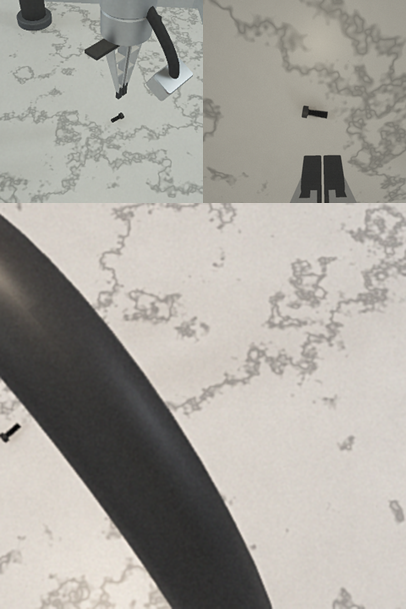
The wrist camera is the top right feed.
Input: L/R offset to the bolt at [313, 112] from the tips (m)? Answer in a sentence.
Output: Measured sideways from the fingers, the position of the bolt at [313, 112] is 0.008 m left.
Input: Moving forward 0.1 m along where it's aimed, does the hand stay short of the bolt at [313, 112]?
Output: No
